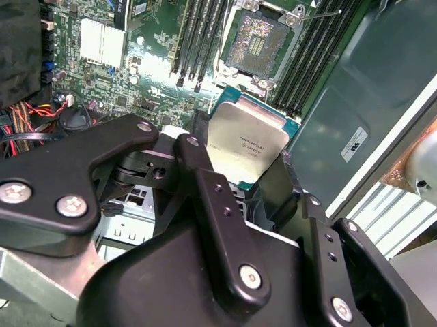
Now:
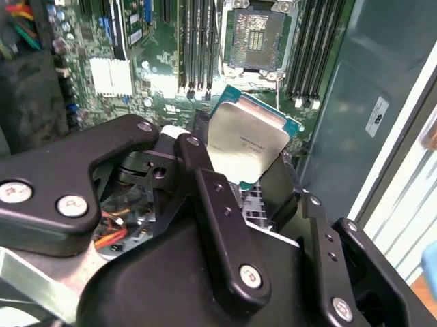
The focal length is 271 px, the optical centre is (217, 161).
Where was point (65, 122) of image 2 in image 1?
[37, 78]
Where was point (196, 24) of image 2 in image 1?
[202, 14]
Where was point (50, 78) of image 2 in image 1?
[32, 27]
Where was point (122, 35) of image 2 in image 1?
[128, 3]
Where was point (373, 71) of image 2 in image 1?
[358, 102]
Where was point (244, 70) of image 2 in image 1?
[238, 71]
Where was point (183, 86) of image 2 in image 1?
[175, 72]
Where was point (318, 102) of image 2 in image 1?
[300, 119]
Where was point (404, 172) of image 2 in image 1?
hidden
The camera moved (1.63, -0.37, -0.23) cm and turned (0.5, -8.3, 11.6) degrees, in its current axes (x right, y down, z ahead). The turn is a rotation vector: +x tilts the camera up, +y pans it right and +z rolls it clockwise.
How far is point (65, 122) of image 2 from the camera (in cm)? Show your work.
Match in image 1: (37, 78)
Lens distortion: small
Without the rotation = (37, 78) rotated by (-0.5, 8.3, -11.6) degrees = (78, 118)
Disparity in x = 78 - 65 = 13 px
Pixels from centre = 78 - 217 = -139 px
Depth = (focal length × move right - pixels from centre × move ahead) / disparity = (271 × 1.63 - (-139) × (-0.23)) / 13 = (441.73 - 31.97) / 13 = 409.76 / 13 = 31.5 cm
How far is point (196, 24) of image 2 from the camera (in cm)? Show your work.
Match in image 1: (202, 14)
Lens distortion: small
Without the rotation = (202, 14) rotated by (-0.5, 8.3, -11.6) degrees = (212, 20)
Disparity in x = 212 - 196 = 16 px
Pixels from centre = 212 - 217 = -5 px
Depth = (focal length × move right - pixels from centre × move ahead) / disparity = (271 × 1.63 - (-5) × (-0.23)) / 16 = (441.73 - 1.15) / 16 = 440.58 / 16 = 27.5 cm
